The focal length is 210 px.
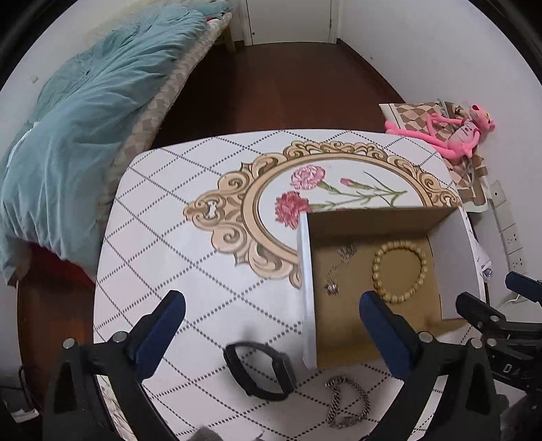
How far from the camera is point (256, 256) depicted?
0.226m

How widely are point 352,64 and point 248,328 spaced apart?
1939 mm

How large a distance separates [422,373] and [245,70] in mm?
1733

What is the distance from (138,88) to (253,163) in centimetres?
35.1

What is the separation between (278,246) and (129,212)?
22.4 centimetres

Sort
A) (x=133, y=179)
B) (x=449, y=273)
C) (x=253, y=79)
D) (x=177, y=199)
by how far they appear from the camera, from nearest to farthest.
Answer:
(x=449, y=273) → (x=177, y=199) → (x=133, y=179) → (x=253, y=79)

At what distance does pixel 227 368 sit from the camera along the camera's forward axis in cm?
17.5

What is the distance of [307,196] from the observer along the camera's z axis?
25.4cm

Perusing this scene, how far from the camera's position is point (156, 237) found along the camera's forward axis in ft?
0.802

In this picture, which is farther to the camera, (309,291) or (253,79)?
(253,79)

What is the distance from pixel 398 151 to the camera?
0.281 meters

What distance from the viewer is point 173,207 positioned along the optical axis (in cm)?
26.2

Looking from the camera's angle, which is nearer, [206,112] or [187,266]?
[187,266]

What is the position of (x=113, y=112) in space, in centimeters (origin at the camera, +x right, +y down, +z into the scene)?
(-29.6, -20.7, 27.7)

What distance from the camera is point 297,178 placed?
266 mm

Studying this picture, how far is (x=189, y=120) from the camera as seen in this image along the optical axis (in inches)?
40.87

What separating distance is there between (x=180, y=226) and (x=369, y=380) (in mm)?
285

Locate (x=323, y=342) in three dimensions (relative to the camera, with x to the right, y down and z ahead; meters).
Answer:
(0.053, 0.120, 0.180)

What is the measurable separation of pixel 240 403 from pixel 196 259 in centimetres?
17.0

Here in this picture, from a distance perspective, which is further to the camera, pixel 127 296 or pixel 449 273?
pixel 127 296

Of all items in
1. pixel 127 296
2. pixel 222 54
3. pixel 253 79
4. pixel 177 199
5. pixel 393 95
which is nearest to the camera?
pixel 127 296

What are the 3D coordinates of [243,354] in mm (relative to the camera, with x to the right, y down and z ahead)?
(-27, 135, 181)

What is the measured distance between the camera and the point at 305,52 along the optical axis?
4.696 feet
